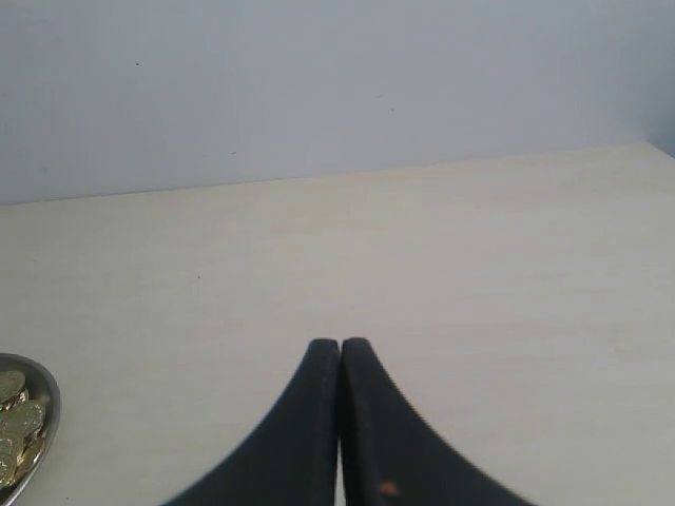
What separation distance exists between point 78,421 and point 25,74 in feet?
1.42

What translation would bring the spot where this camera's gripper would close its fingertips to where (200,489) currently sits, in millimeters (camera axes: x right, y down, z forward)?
(-15, -2, -58)

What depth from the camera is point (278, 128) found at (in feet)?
2.10

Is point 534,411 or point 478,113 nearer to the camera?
point 534,411

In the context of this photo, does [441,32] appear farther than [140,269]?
Yes

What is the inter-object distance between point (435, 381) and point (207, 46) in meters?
0.44

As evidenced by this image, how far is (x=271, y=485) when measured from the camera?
0.207 feet

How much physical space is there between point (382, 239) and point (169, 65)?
0.32m

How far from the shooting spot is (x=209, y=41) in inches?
22.88

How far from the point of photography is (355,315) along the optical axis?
43.2 centimetres

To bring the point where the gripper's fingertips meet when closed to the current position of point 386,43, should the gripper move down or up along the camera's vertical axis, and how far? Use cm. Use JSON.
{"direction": "up", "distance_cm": 24.2}

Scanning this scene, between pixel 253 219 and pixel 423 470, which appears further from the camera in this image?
pixel 253 219

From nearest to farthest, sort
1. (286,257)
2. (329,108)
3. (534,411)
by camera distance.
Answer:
1. (534,411)
2. (286,257)
3. (329,108)

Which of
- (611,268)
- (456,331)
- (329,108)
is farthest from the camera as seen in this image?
(329,108)

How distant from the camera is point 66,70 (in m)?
0.60

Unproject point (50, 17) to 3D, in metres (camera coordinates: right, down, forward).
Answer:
(-0.309, -0.233, 0.568)

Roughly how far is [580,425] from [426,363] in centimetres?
10.4

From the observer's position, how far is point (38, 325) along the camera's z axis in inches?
18.31

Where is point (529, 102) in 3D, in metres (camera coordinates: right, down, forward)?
(0.231, -0.154, 0.621)

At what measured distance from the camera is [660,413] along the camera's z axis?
0.32 meters

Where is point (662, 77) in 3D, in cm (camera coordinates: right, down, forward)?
(37.7, -17.9, 60.5)

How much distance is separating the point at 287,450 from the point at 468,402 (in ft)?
0.98

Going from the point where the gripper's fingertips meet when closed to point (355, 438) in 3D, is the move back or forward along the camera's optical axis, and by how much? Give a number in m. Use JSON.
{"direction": "back", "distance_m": 0.038}

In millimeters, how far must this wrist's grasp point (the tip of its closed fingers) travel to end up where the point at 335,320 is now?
311

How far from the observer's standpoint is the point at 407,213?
0.57m

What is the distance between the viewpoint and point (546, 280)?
0.44 metres

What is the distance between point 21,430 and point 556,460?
340mm
